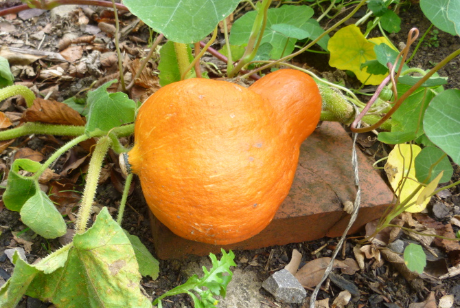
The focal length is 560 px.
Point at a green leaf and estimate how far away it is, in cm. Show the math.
Pixel: (270, 33)
Opposite edges: (229, 38), (312, 15)
Size in the image = sqrt((312 - 229)^2 + (38 - 15)^2) = 86 px
Actual size: about 9.4 cm
Depth = focal length * actual size / size in the image = 560 * 9.4 / 86 = 61.2 cm
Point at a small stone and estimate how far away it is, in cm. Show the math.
Pixel: (285, 287)
Opposite edges: (267, 278), (304, 298)
Size in the image = sqrt((304 - 267)^2 + (298 - 278)^2) = 42 px
Actual size: about 3.4 cm
Depth = focal length * actual size / size in the image = 560 * 3.4 / 42 = 45.3 cm
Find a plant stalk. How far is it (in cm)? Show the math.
Pixel: (91, 183)
Opposite edges: (78, 233), (105, 136)
Size in the image = sqrt((105 - 78)^2 + (233 - 136)^2) = 101 px
Actual size: about 8.1 cm
Depth = focal length * actual size / size in the image = 560 * 8.1 / 101 = 44.9 cm
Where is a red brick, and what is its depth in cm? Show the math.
Pixel: (305, 201)
Opposite edges: (161, 258), (377, 172)
Size in the image = sqrt((377 - 161)^2 + (258 - 172)^2) = 232 px
Actual size: about 20.9 cm
Depth = focal length * actual size / size in the image = 560 * 20.9 / 232 = 50.4 cm
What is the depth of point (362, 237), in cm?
51.8
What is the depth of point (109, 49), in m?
0.655
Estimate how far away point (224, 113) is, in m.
0.412
